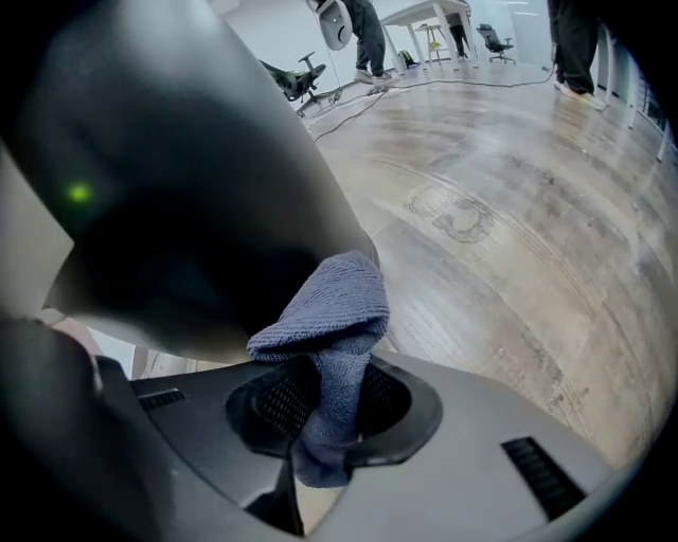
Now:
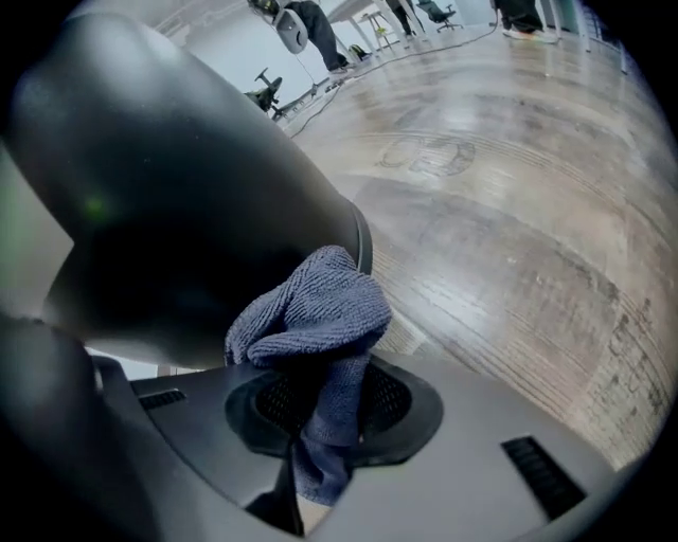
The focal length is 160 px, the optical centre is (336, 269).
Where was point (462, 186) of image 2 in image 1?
[471, 257]
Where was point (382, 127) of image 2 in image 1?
[418, 163]
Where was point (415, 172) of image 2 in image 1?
[437, 228]
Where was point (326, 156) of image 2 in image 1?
[358, 173]
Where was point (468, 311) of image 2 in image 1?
[443, 359]
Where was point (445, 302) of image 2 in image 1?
[428, 348]
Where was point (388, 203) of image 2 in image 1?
[406, 251]
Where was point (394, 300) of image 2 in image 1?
[391, 334]
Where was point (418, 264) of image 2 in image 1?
[417, 313]
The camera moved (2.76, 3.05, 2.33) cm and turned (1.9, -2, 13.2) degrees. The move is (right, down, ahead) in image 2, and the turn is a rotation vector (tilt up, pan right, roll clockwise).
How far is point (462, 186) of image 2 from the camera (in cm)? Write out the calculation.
Match in image 1: (471, 257)
Lens distortion: too large to triangulate
Depth ≈ 10.5 cm
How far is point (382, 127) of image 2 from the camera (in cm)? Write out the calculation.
Match in image 1: (418, 163)
Lens distortion: too large to triangulate
Depth ≈ 20.3 cm
